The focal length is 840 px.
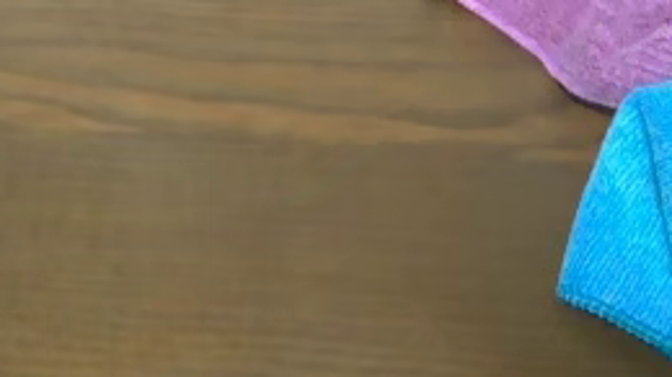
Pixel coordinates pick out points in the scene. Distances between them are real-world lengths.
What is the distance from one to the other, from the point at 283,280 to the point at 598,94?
0.453 feet

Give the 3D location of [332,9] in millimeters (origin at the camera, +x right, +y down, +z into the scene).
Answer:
(-2, -78, 377)

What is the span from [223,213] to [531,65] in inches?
5.73

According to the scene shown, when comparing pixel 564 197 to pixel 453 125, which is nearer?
pixel 564 197

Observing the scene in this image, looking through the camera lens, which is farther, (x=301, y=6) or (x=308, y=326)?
(x=301, y=6)

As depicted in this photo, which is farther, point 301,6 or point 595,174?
point 301,6

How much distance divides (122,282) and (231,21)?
0.146 m

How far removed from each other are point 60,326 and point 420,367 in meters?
0.111

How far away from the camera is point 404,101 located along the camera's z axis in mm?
335

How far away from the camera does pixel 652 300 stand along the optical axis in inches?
9.67

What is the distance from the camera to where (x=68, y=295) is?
0.263m

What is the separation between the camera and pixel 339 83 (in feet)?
1.119

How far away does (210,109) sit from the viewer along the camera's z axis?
32.8cm

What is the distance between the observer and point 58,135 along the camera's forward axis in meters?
0.315

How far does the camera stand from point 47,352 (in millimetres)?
247

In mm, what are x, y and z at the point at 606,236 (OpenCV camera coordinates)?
(82, 15, 260)

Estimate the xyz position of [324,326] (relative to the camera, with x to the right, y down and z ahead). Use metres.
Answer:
(-0.004, 0.043, 0.258)

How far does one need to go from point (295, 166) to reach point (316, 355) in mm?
82

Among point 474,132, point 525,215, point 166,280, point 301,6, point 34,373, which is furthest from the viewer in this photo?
point 301,6

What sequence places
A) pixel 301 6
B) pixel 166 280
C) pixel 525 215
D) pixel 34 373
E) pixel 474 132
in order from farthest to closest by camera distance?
pixel 301 6
pixel 474 132
pixel 525 215
pixel 166 280
pixel 34 373

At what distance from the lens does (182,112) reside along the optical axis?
32.7cm

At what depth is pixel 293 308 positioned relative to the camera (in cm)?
26.2
